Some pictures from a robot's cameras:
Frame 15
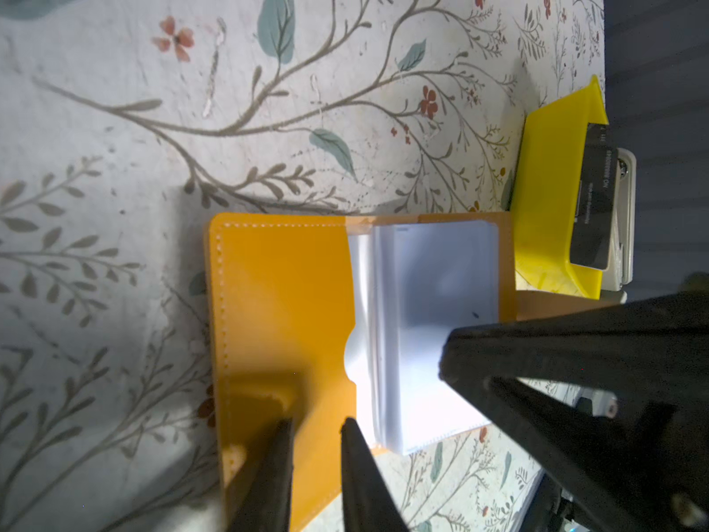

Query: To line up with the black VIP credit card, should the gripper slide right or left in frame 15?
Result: right
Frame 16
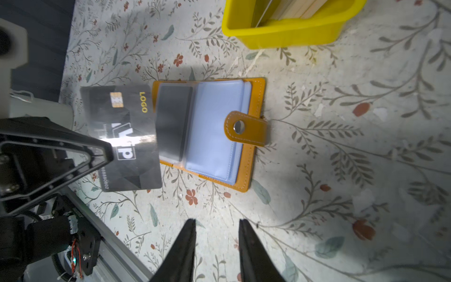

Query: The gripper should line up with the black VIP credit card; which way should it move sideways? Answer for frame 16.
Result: left
